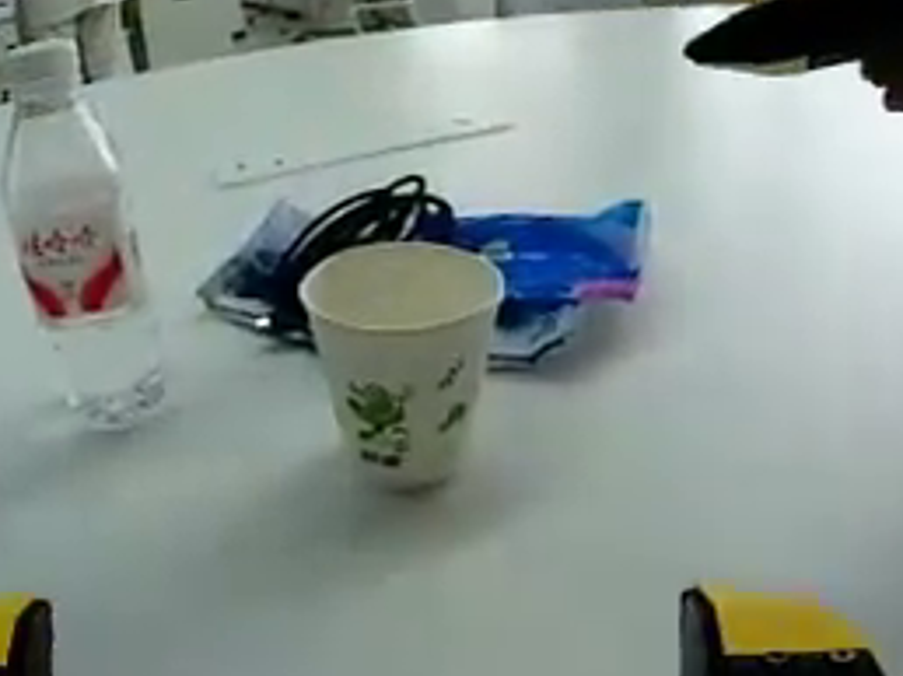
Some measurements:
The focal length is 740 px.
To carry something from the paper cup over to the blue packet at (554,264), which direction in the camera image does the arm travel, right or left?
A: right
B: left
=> A
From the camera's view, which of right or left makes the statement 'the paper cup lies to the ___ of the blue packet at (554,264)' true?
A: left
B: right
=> A
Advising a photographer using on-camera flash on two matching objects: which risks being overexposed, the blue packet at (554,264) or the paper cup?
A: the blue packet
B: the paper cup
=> B
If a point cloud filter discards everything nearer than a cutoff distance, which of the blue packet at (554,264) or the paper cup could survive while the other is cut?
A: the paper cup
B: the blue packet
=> B
